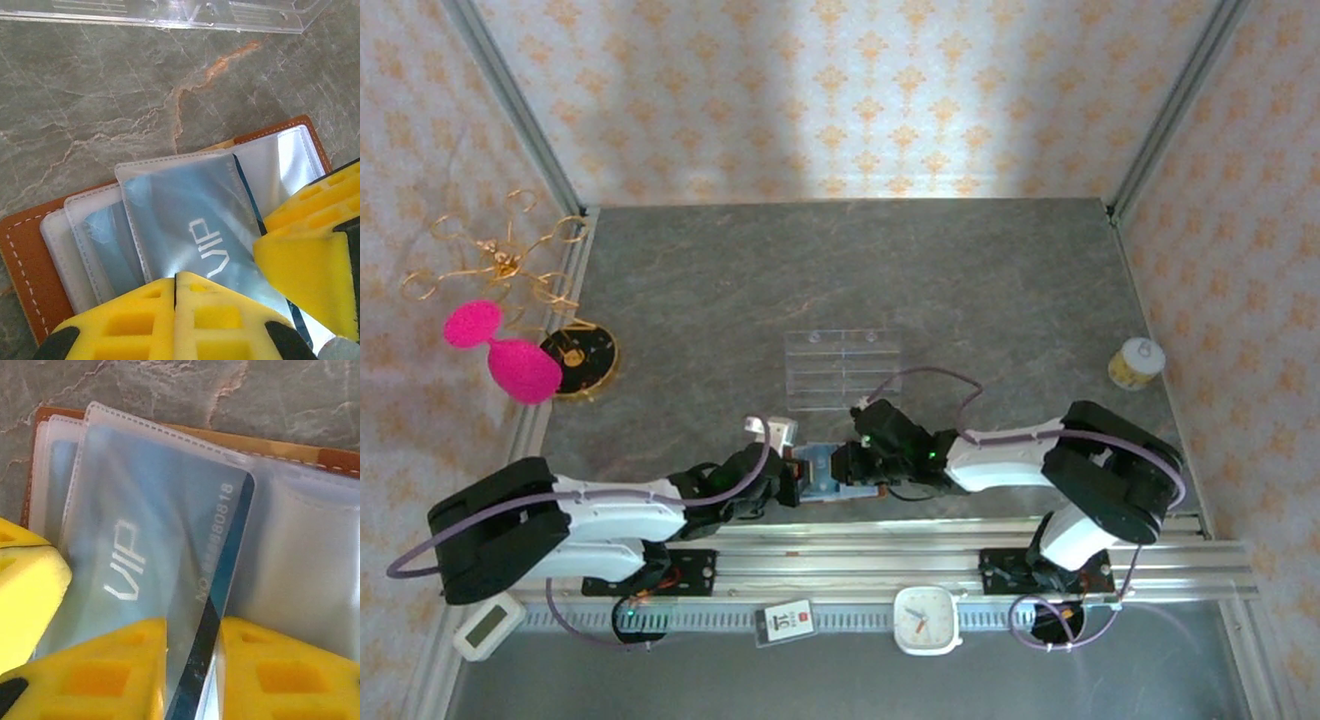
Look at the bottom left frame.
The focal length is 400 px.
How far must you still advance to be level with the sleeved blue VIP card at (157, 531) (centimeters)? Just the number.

1.2

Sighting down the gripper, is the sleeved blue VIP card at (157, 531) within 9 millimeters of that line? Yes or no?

No

